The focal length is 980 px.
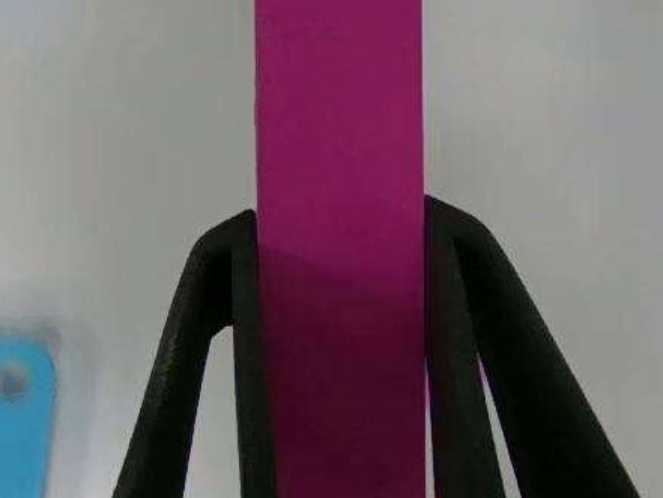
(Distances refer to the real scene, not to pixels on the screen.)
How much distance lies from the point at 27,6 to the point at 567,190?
0.142m

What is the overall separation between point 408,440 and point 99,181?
136 mm

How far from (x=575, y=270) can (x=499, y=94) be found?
4.9 centimetres

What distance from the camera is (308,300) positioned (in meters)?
0.123

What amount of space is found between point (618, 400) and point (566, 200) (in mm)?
53

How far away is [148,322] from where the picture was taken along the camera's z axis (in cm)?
23.7

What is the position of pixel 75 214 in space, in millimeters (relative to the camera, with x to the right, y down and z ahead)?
(-62, -8, 235)

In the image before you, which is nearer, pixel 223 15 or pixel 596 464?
pixel 596 464

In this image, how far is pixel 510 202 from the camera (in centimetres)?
25.4

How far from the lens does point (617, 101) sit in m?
0.260

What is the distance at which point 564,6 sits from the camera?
25.9cm

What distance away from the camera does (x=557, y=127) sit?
10.11 inches

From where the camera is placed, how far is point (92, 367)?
0.767ft

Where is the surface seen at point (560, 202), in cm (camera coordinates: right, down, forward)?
(5.8, -1.2, 25.6)

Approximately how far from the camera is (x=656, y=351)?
258mm

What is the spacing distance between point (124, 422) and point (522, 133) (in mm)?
124

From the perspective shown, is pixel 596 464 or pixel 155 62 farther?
pixel 155 62

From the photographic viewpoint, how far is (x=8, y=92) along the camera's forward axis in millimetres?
233

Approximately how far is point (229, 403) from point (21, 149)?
3.14 inches

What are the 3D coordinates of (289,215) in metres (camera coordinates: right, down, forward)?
(-0.005, -0.004, 0.123)
